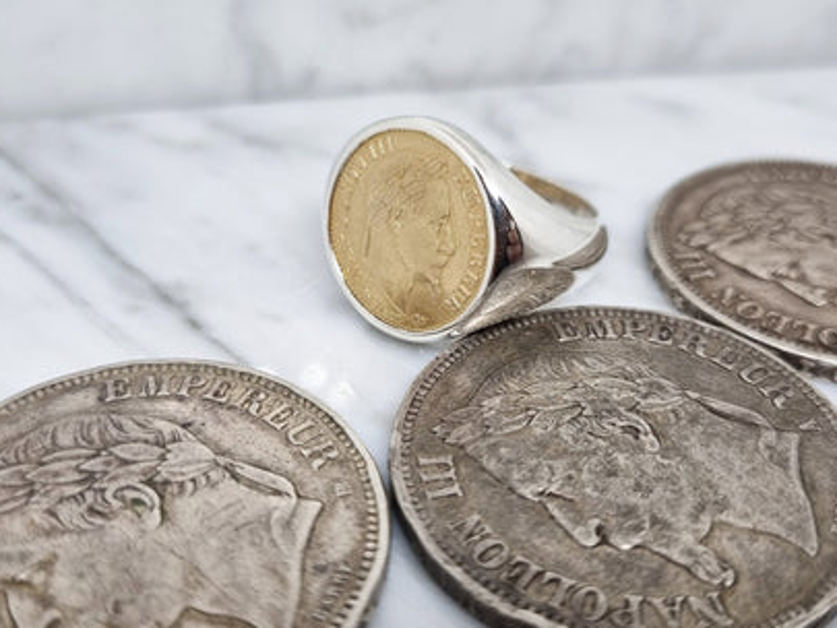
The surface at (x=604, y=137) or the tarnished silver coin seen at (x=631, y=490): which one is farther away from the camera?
surface at (x=604, y=137)
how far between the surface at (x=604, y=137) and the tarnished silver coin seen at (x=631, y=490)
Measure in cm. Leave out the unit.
5.9
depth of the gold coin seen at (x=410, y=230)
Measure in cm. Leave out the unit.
12.6
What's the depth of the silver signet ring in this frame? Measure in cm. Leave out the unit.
12.4
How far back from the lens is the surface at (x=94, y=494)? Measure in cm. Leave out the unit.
11.1
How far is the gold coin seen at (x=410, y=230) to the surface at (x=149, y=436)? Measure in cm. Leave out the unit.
2.8
